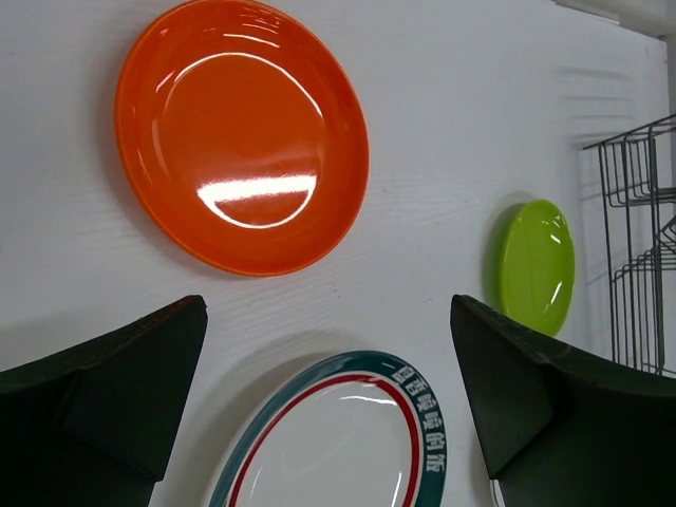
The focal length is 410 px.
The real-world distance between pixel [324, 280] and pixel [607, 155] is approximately 505 mm.
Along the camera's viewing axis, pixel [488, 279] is 392 mm out.
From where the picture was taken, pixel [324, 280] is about 275 mm away.
